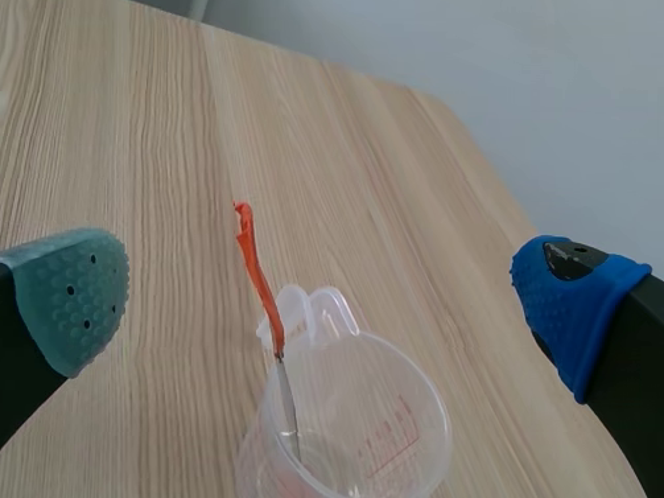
Give the depth of the spot at pixel <379, 264> relative to the camera. Round it. Tell me briefly.
=> Depth: 18 inches.
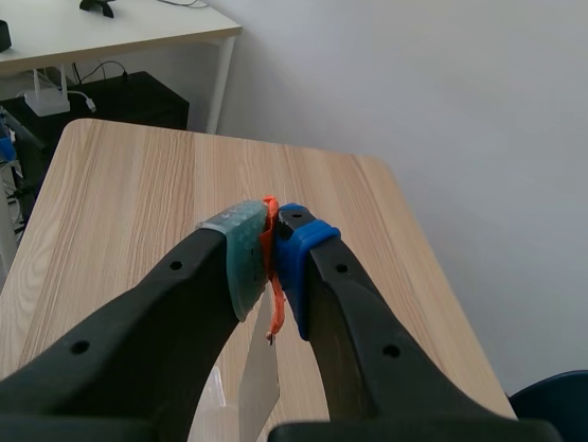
Give the depth of the spot at pixel <502, 210> relative to the camera. Round it. Tell me briefly.
=> Depth: 38 inches.
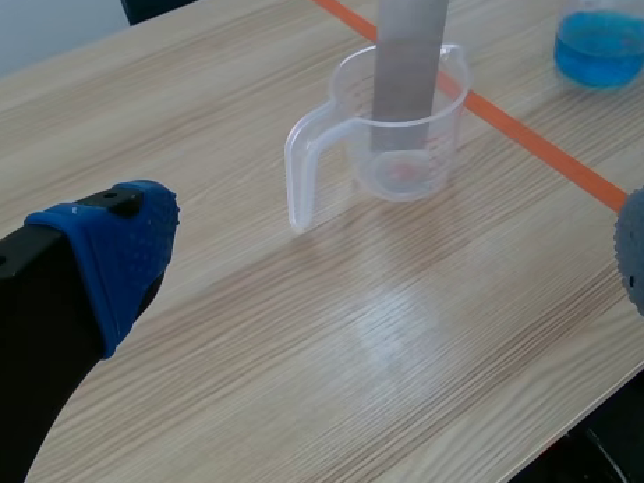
Give the depth of the metal plate @ <410, 25> relative to the camera. Round it. Tell me briefly.
=> Depth: 13 inches.
